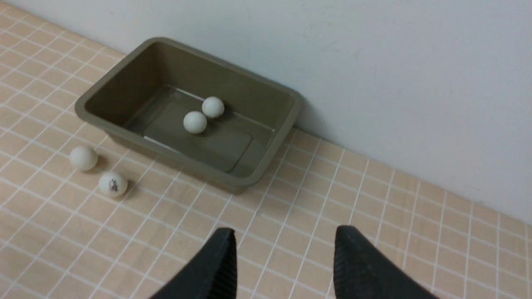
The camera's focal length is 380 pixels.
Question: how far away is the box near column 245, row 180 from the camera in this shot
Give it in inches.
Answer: approximately 20.6 inches

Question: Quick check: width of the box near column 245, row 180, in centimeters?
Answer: approximately 30.4 centimeters

